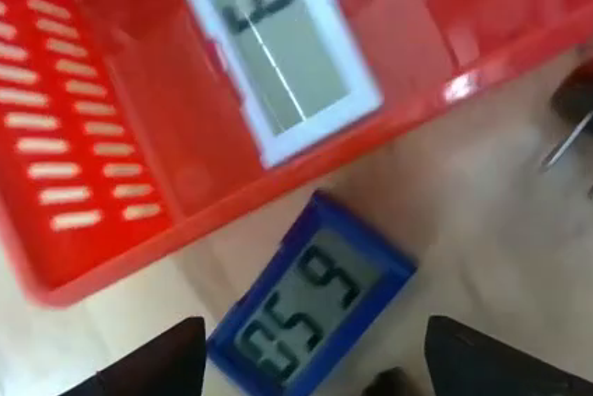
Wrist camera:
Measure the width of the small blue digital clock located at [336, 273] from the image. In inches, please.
1.3 inches
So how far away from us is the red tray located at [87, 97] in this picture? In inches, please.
5.3 inches
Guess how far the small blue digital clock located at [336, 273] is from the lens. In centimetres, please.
12.4 centimetres
